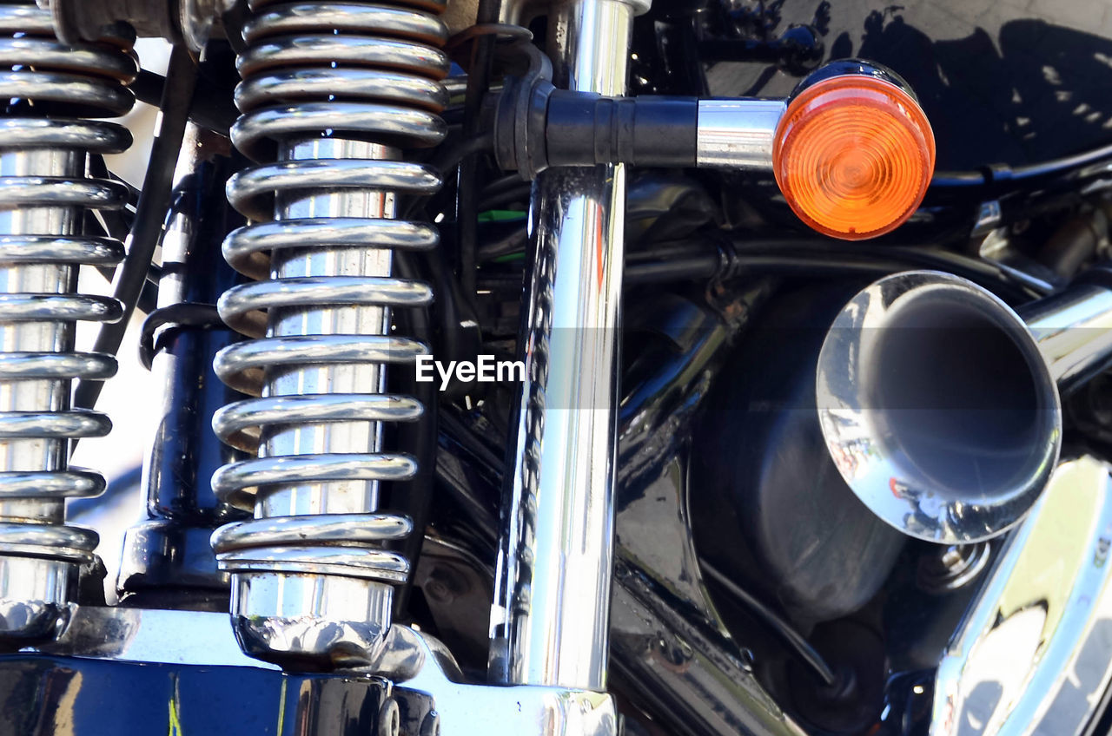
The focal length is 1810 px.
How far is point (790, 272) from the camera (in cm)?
97.9
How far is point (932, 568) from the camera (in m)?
0.983
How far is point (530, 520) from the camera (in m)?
0.741
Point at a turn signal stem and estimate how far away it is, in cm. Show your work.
Position in the image: (789, 139)
Edge pixels: (492, 119), (932, 155)
Span in the image = √((932 − 492)² + (155 − 119)²) = 441 px
Actual span ≈ 17.6 cm
Depth = focal length × actual span ÷ span in the image = 1810 × 17.6 ÷ 441 = 72.2 cm
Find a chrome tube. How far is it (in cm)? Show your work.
Position in the image: (738, 133)
Edge pixels: (695, 143), (778, 122)
Span in the image = √((778 − 695)² + (143 − 122)²) = 86 px
Actual span ≈ 3.5 cm
Depth = focal length × actual span ÷ span in the image = 1810 × 3.5 ÷ 86 = 73.7 cm
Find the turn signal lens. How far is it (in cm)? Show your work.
Position in the image: (853, 155)
Edge pixels: (852, 239), (855, 75)
Span in the image = √((855 − 852)² + (239 − 75)²) = 164 px
Actual span ≈ 6.5 cm
Depth = focal length × actual span ÷ span in the image = 1810 × 6.5 ÷ 164 = 71.7 cm
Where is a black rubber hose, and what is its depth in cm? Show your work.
Position in the image: (147, 209)
Edge pixels: (94, 406), (187, 52)
Span in the image = √((187 − 94)² + (406 − 52)²) = 366 px
Actual span ≈ 16.5 cm
Depth = focal length × actual span ÷ span in the image = 1810 × 16.5 ÷ 366 = 81.6 cm
